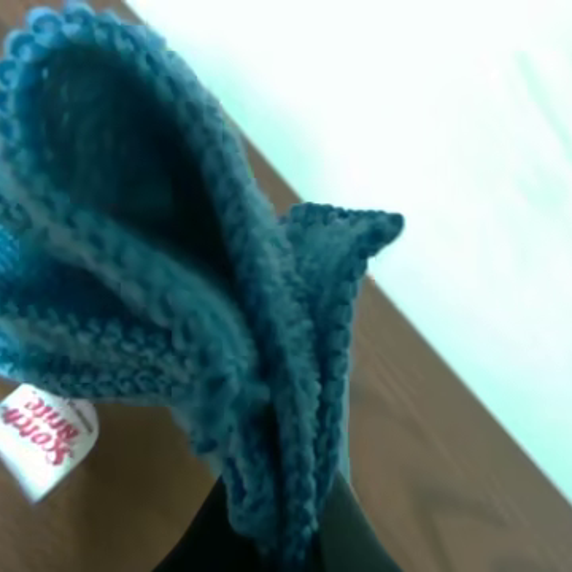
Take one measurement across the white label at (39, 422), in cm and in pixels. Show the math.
True size ≈ 4.1 cm
Edges: (15, 390), (74, 469)
Size in pixels = √((74 − 15)² + (469 − 390)²) = 99 px
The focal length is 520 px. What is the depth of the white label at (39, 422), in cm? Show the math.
Depth = focal length × true size / size in pixels = 520 × 4.1 / 99 = 21.5 cm
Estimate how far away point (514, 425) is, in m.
0.414
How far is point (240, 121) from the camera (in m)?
0.339
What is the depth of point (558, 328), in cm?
34.7
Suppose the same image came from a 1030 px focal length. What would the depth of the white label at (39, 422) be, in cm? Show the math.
Depth = focal length × true size / size in pixels = 1030 × 4.1 / 99 = 42.7 cm
